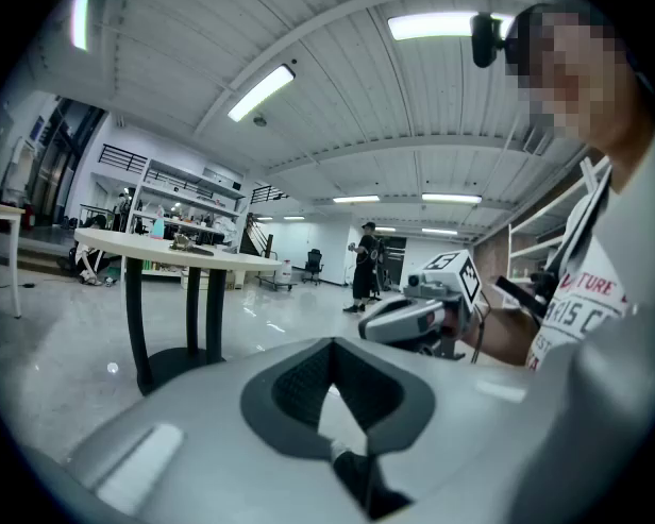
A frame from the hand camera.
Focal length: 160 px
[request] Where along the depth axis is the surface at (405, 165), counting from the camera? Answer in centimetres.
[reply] 247.8 centimetres
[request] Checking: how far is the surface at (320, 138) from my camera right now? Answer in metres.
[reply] 2.244 metres
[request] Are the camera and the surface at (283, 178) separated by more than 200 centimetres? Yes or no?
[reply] yes
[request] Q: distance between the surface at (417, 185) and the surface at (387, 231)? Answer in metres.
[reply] 2.110 metres
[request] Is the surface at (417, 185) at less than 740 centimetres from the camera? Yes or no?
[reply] yes
